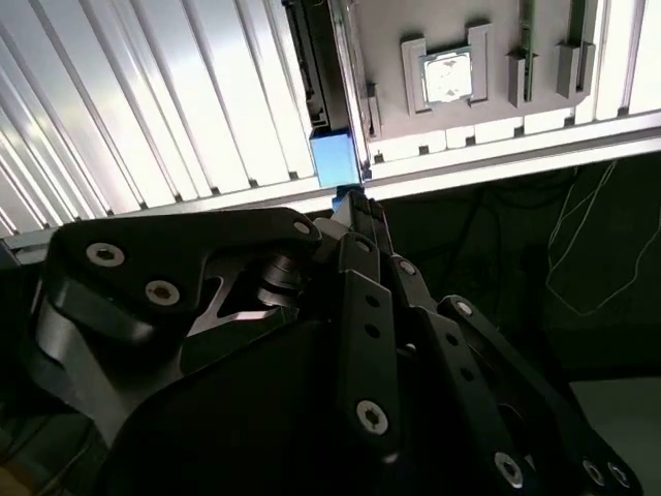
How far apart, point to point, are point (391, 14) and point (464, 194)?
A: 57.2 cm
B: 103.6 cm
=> B
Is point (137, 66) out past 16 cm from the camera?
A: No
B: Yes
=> B
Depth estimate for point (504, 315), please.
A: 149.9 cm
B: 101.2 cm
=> A
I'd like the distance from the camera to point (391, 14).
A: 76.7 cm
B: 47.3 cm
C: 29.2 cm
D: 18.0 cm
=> C
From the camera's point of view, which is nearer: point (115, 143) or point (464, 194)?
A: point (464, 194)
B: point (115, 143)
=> B
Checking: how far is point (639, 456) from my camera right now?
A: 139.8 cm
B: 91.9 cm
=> A
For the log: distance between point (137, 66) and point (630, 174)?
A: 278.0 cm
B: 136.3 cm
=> B
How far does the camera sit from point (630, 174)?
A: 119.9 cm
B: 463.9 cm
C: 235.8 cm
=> A
